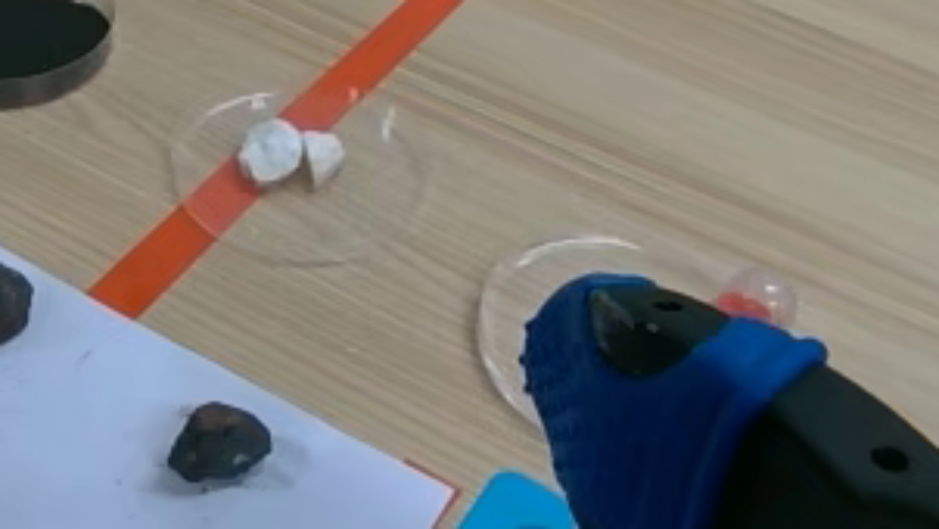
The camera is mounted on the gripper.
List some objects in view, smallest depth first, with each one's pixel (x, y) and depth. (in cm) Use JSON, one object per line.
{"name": "dark rock", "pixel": [219, 443], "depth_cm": 34.1}
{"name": "clear petri dish", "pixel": [517, 287], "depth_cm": 41.2}
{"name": "white stone", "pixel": [268, 154], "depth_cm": 43.0}
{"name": "white stone", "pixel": [321, 154], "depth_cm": 43.4}
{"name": "clear petri dish", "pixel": [374, 197], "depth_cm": 43.8}

